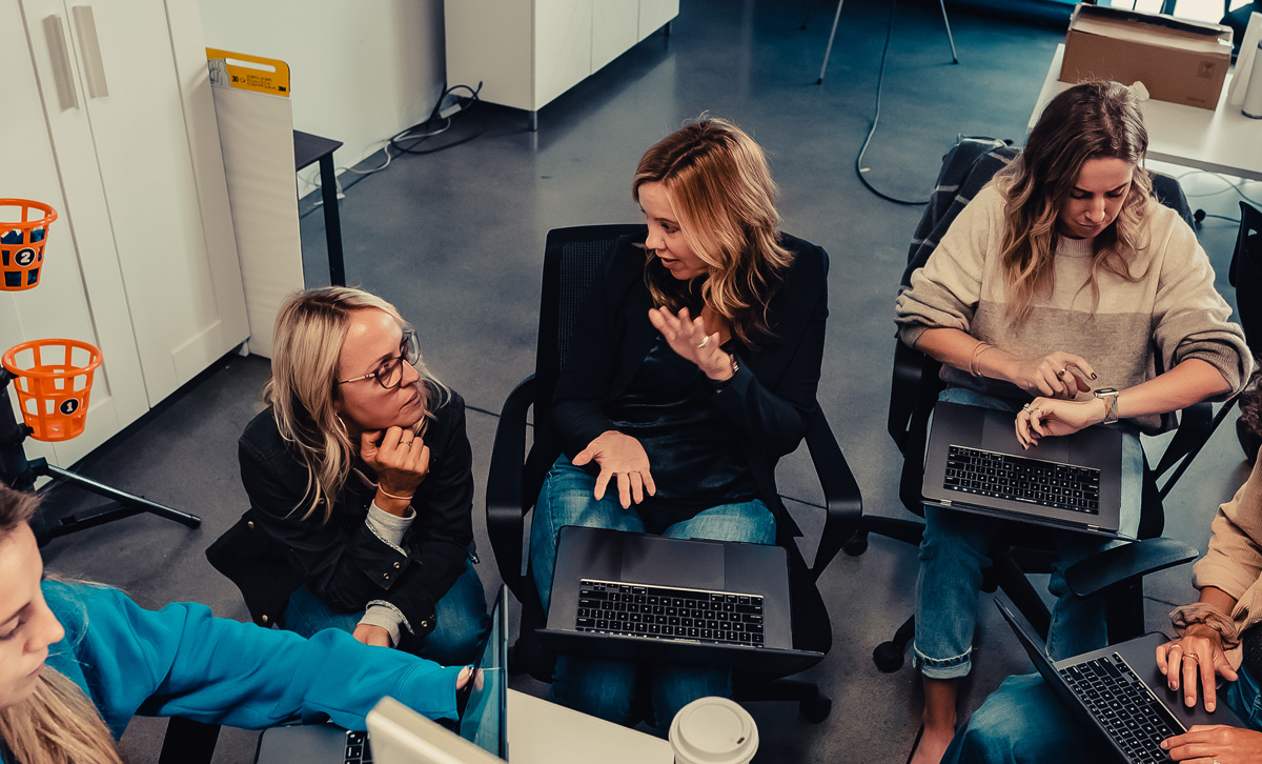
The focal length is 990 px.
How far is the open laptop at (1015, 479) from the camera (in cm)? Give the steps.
Opposite edges: (924, 452), (1121, 487)
True size ≈ 38.2 cm
Size in the image = √((1121 - 924)² + (487 - 452)²) = 200 px
Depth = focal length · true size / size in the image = 990 · 38.2 / 200 = 189.1 cm
